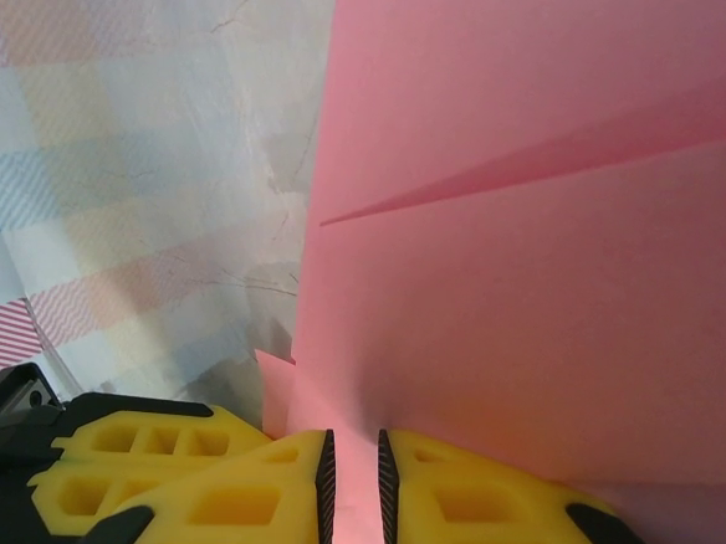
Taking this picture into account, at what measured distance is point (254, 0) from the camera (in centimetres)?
7.9

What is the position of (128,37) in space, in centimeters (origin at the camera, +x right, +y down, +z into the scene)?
(-5.7, -5.7, 11.7)

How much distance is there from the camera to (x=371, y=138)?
0.232 ft

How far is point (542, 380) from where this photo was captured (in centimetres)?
6.4

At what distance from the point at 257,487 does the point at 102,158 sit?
0.141 metres

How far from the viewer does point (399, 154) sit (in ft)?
0.223

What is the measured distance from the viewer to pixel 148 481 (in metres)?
0.114

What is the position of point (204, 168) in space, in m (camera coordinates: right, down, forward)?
(-0.037, -0.024, 0.112)

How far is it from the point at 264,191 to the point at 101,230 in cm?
13.5

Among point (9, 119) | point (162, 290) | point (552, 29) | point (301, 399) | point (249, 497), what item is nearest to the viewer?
point (552, 29)

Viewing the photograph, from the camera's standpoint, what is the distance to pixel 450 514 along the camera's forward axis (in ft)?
0.230

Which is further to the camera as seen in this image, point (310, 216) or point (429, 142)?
point (310, 216)

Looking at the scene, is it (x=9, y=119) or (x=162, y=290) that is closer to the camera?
(x=162, y=290)

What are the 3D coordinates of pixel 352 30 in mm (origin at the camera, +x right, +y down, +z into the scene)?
(-1, -33, 66)

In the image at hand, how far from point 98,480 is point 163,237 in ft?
0.227

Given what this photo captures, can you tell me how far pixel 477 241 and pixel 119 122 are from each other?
4.85 inches

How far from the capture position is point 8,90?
9.33 inches

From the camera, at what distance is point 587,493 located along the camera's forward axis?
0.213 ft

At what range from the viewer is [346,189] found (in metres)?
0.079

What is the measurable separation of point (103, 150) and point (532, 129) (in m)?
0.153

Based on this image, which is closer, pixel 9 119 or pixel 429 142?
pixel 429 142

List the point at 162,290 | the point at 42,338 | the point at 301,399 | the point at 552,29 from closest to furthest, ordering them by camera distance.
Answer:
the point at 552,29, the point at 301,399, the point at 162,290, the point at 42,338

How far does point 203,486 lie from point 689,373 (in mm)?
62
